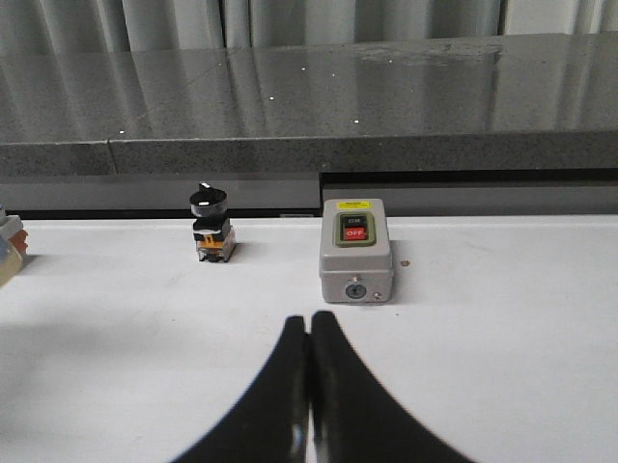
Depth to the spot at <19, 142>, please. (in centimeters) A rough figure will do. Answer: 52 centimeters.
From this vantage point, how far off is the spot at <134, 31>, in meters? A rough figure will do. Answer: 1.07 meters.
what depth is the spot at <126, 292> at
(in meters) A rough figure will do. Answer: 0.43 meters.
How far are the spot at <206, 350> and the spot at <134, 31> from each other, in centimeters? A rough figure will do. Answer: 94 centimeters.
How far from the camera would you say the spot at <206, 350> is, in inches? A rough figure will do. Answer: 14 inches.
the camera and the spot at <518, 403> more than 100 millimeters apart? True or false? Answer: True.
